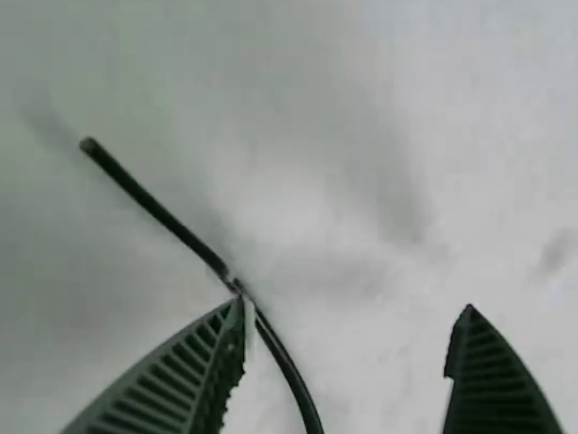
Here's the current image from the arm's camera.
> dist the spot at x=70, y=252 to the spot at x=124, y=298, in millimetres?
A string stretched from the spot at x=70, y=252 to the spot at x=124, y=298 would measure 21 millimetres.
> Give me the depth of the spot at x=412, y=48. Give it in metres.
From the viewpoint of this photo, the spot at x=412, y=48 is 0.130 metres away.
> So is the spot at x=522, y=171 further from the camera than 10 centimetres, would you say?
yep
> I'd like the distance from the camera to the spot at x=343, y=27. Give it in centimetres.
Relative to the camera, the spot at x=343, y=27 sits at a depth of 12.8 centimetres.
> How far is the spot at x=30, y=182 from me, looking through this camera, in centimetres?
The spot at x=30, y=182 is at a depth of 13.6 centimetres.
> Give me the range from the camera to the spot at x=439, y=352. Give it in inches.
The distance from the camera to the spot at x=439, y=352 is 6.0 inches.
